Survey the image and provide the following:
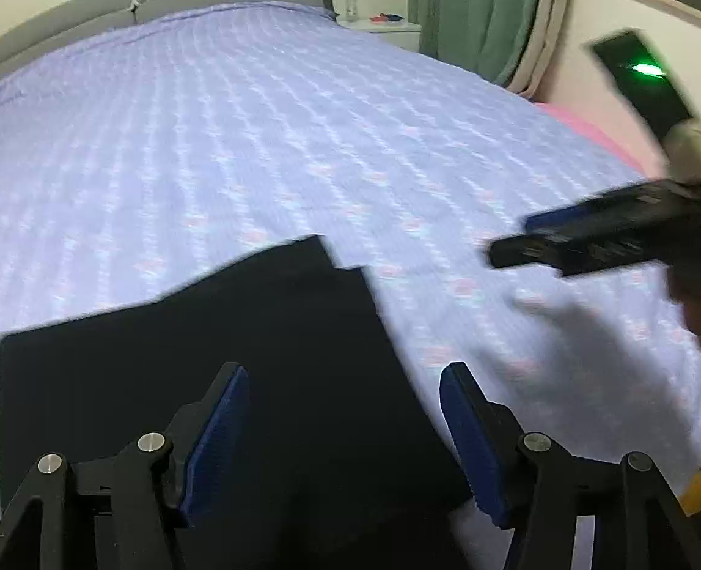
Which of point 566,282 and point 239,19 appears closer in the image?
point 566,282

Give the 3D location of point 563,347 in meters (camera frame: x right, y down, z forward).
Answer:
(0.169, 0.051, 0.262)

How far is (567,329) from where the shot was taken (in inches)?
10.73

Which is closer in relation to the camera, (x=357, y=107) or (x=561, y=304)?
(x=561, y=304)

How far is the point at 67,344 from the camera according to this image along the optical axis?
0.816 ft

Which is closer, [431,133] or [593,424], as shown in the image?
[593,424]

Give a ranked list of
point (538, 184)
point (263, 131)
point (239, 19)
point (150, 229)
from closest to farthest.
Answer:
point (150, 229) → point (538, 184) → point (263, 131) → point (239, 19)

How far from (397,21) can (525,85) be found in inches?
40.54

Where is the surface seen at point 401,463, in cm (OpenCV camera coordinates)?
(3.0, 10.7, 20.6)

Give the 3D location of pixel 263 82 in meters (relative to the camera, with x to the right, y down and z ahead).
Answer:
(-0.175, -0.409, 0.673)

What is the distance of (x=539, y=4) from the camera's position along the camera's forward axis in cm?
100.2

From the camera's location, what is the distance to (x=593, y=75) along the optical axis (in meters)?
1.065

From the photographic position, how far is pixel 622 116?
102.0cm

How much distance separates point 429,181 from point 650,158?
3.853 ft

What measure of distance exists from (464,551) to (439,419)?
8.8 cm

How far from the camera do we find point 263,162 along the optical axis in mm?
439

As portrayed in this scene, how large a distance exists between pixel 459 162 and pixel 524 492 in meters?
0.447

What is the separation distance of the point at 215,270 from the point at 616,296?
37.3 centimetres

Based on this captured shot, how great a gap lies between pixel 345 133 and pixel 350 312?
322 mm

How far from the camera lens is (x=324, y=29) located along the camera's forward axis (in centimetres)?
118.0

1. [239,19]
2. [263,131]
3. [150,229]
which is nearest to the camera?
[150,229]

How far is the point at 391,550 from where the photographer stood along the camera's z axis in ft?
0.558

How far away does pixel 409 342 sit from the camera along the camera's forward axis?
0.883 ft
